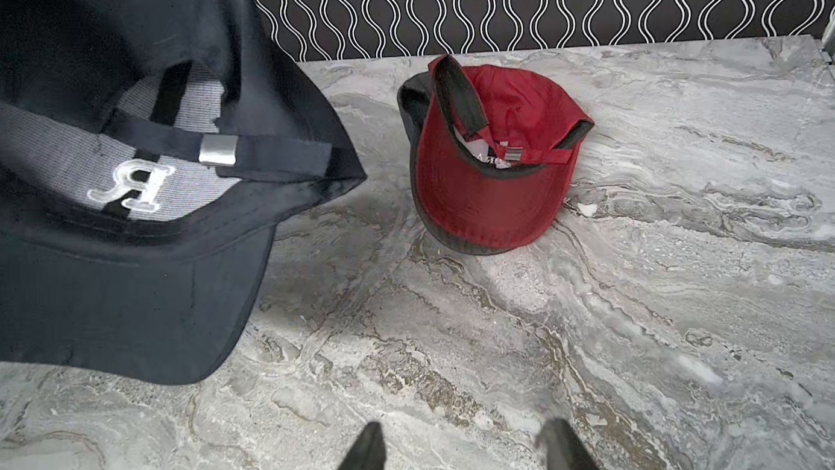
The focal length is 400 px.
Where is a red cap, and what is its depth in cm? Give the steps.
Pixel: (504, 128)
Endpoints: (480, 253), (516, 69)
Apparent size = sqrt((516 - 480)^2 + (253 - 69)^2) = 187 px
Real size ≈ 23.5 cm
Depth = focal length * real size / apparent size = 400 * 23.5 / 187 = 50.3 cm
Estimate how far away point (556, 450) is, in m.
0.09
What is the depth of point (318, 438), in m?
0.36
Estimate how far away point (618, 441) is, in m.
0.32
